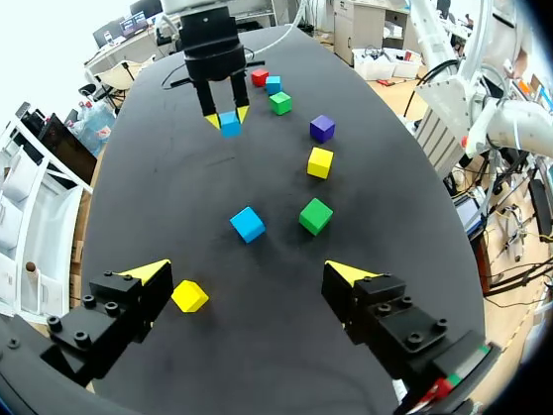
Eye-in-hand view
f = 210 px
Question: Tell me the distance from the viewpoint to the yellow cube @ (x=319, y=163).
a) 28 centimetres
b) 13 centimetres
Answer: a

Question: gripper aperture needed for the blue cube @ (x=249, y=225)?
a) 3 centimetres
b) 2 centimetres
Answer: a

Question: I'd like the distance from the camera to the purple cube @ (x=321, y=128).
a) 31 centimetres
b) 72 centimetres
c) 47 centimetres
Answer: a

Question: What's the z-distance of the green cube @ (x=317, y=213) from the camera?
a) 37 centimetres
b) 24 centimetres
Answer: b

